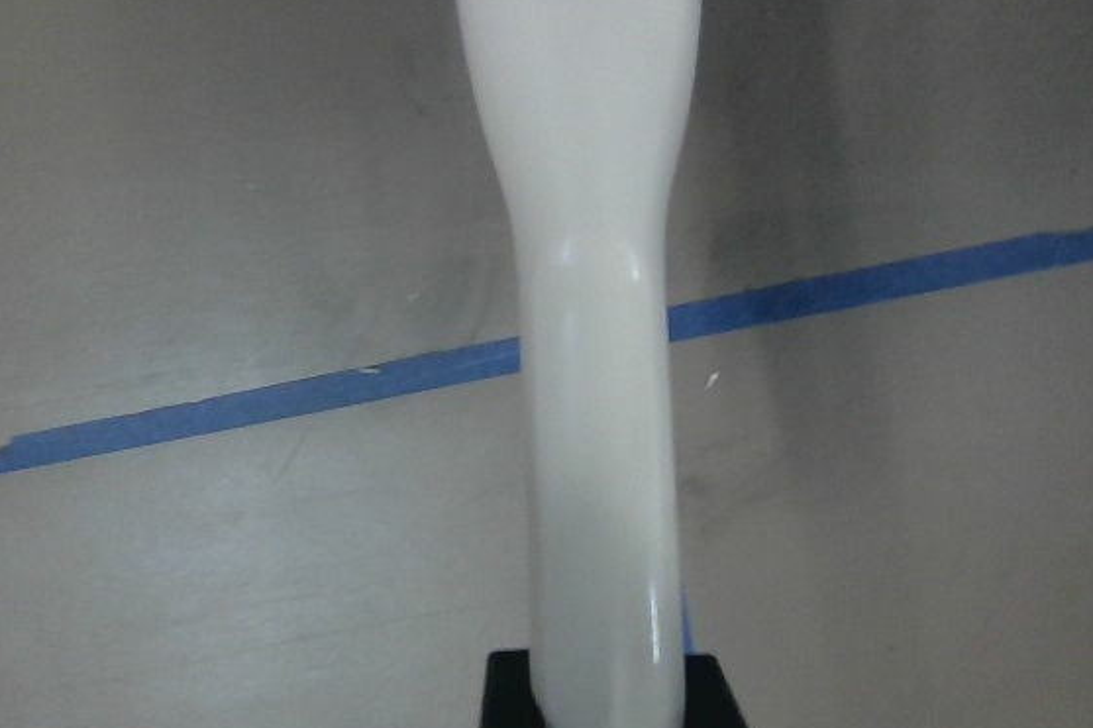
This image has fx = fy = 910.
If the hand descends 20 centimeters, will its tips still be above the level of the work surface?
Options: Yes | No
No
